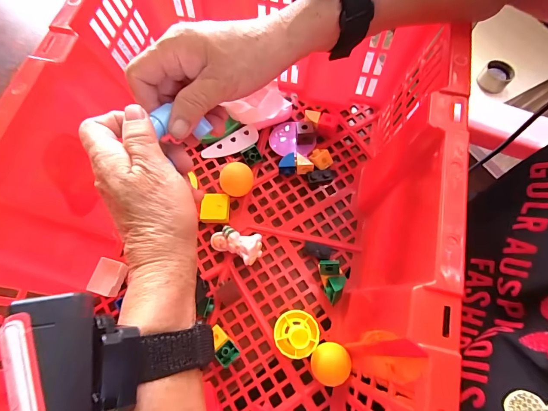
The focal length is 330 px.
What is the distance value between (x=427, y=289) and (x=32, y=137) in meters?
0.319

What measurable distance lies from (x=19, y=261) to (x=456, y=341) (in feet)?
1.081

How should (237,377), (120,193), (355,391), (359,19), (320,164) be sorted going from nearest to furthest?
(120,193), (359,19), (355,391), (237,377), (320,164)

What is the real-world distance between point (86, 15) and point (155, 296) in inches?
10.86

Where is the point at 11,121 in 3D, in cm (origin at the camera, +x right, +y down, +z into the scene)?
(-20.3, -6.5, 26.0)

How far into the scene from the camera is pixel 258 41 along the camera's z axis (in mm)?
231

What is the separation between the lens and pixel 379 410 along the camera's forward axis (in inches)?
9.19

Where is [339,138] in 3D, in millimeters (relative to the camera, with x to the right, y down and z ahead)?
(83, -85, 421)

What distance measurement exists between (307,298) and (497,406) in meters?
0.191

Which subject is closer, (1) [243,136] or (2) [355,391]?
(2) [355,391]

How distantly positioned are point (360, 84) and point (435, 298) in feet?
0.999

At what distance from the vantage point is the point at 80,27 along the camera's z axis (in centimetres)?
29.7

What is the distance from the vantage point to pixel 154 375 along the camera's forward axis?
0.161 m

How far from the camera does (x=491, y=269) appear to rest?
0.248 metres

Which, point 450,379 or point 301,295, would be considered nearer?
point 450,379

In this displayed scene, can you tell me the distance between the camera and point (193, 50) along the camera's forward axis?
222 millimetres

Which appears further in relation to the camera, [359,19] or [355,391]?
[355,391]

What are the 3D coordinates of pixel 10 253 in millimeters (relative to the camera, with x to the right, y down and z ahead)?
(-209, 38, 268)

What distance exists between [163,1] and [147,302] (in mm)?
354

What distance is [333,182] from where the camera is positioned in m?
0.401

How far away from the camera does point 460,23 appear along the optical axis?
0.902 feet

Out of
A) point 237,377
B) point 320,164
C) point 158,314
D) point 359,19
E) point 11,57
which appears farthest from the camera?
point 11,57

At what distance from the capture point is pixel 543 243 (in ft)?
0.727
